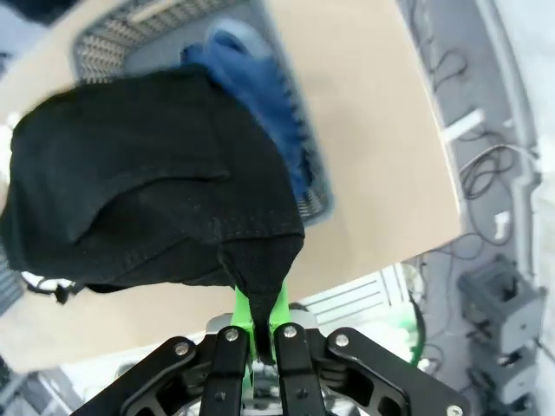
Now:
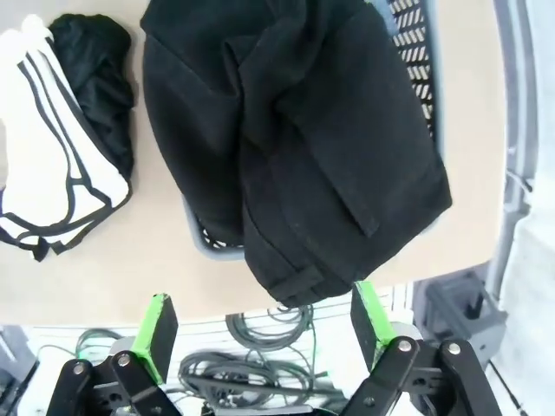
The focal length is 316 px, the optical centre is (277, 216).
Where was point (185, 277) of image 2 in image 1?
[174, 299]
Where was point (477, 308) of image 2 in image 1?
[513, 291]
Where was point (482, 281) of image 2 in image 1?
[513, 262]
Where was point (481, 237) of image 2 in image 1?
[441, 214]
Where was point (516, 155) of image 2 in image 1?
[514, 127]
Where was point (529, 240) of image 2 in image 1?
[549, 209]
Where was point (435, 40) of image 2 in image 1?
[282, 53]
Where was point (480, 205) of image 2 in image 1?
[428, 183]
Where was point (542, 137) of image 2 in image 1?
[534, 100]
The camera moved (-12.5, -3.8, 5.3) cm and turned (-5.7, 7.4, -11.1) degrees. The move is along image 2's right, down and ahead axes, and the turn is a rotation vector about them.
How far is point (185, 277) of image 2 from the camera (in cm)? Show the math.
Same point in image 1: (174, 299)
Lens distortion: too large to triangulate
Depth by eye: about 42.9 cm
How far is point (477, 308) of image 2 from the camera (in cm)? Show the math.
Same point in image 1: (513, 291)
Lens distortion: too large to triangulate
Depth by eye: about 149.8 cm
